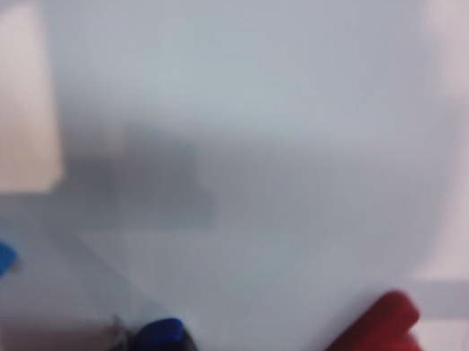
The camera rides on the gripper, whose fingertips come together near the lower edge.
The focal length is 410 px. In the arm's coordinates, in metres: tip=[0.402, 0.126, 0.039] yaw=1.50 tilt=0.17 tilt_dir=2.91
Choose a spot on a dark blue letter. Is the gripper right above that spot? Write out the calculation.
Dark blue letter: at (160, 332)
Going straight down, the gripper lands at: (153, 341)
Offset right in the picture ≈ 0.002 m
Offset up in the picture ≈ 0.003 m
Picture right, in the arm's axes = (cos(yaw), sin(yaw)) = (cos(1.50), sin(1.50)) = (0.071, 0.997)
Picture up, in the arm's axes = (-sin(yaw), cos(yaw)) = (-0.997, 0.071)
Move = offset right × picture right + offset up × picture up = 0.002 × (0.071, 0.997) + 0.003 × (-0.997, 0.071) = (-0.003, 0.002) m
Goal = tip + move = (0.402, 0.126) + (-0.003, 0.002) = (0.399, 0.128) m
Length of the move = √((-0.003)² + 0.002²) = 0.004 m
Lined up (within 0.02 m)? 0.004 < 0.02, so yes
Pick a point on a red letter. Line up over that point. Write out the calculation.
Red letter: at (371, 350)
Going straight down, the gripper lands at: (153, 341)
Offset right in the picture ≈ 0.051 m
Offset up in the picture ≈ -0.001 m
Picture right, in the arm's axes = (cos(yaw), sin(yaw)) = (cos(1.50), sin(1.50)) = (0.071, 0.997)
Picture up, in the arm's axes = (-sin(yaw), cos(yaw)) = (-0.997, 0.071)
Move = offset right × picture right + offset up × picture up = 0.051 × (0.071, 0.997) + (-0.001) × (-0.997, 0.071) = (0.005, 0.051) m
Goal = tip + move = (0.402, 0.126) + (0.005, 0.051) = (0.407, 0.177) m
Length of the move = √(0.005² + 0.051²) = 0.051 m
Lined up before the move (within 0.02 m)? 0.051 ≥ 0.02, so no
